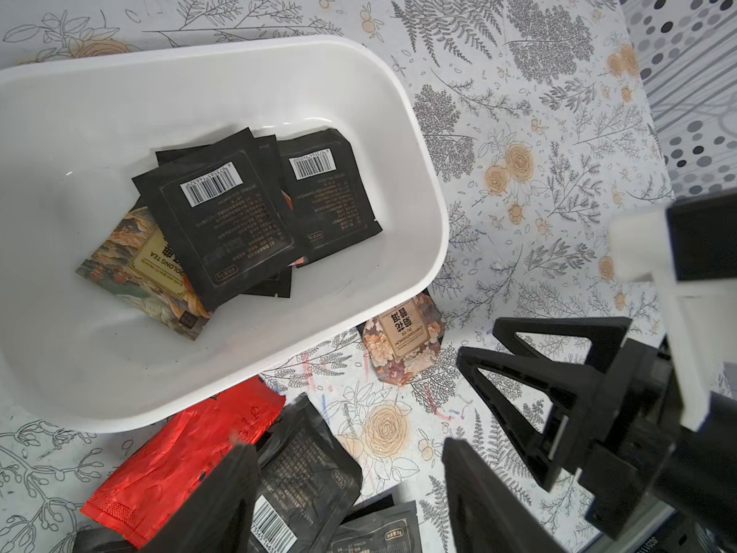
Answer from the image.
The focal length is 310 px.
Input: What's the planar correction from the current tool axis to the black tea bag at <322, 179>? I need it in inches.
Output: 0.6 to the left and 1.7 up
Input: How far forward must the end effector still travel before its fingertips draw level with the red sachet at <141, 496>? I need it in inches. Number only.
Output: 1.5
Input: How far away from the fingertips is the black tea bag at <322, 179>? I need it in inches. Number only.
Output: 7.5
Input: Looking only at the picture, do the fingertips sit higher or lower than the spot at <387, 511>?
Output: higher
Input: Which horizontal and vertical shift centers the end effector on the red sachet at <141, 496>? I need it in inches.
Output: 4.3 to the left and 3.4 down
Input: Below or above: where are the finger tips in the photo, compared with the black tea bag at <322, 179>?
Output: below
